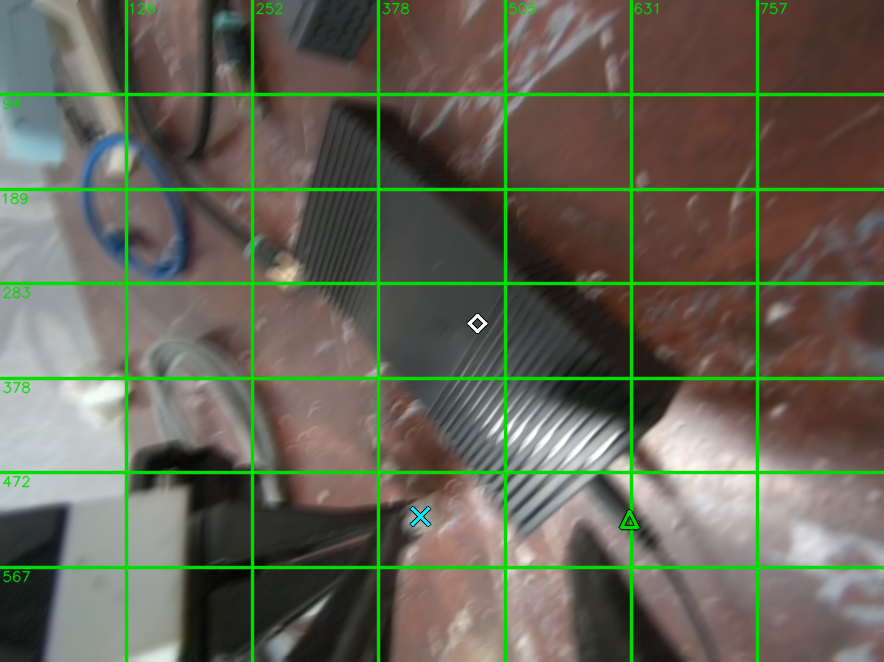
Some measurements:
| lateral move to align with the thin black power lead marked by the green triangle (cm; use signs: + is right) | +4.7 |
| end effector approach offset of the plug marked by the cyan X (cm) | 5.6 |
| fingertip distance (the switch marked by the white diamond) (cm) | 5.5 |
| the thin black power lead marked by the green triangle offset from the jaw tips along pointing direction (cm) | 1.8 |
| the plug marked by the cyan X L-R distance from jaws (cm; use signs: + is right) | -2.3 |
